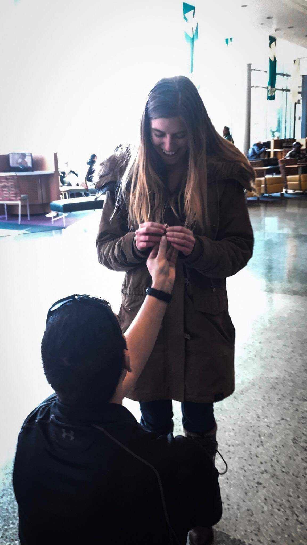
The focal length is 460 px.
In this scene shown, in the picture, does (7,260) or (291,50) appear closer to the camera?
(7,260)

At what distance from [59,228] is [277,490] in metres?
7.44

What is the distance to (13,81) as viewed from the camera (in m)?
10.7

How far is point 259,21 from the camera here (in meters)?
13.9

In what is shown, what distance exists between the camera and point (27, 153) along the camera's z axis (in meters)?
10.8

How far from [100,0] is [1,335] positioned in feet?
33.8

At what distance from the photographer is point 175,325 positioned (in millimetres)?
1365

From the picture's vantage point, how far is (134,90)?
11.1 metres

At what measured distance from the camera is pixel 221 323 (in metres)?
1.42

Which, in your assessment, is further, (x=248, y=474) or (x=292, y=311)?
(x=292, y=311)

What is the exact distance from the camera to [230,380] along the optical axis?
144 centimetres

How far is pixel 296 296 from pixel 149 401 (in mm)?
2830

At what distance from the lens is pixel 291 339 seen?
3.18 metres

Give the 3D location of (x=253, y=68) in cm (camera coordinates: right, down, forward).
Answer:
(387, -785, 1783)

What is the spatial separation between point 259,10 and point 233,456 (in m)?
13.8

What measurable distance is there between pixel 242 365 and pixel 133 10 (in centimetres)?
1128

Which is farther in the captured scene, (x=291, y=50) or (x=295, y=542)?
(x=291, y=50)

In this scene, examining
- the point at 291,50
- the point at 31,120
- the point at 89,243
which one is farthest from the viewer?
the point at 291,50

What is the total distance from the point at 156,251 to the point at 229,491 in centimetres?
107

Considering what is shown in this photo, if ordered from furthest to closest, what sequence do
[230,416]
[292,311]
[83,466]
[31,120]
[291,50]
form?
[291,50]
[31,120]
[292,311]
[230,416]
[83,466]

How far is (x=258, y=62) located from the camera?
703 inches

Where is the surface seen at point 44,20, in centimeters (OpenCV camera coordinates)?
(-245, -568, 1041)

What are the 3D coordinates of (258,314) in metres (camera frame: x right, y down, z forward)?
(0.83, 0.33, 3.66)
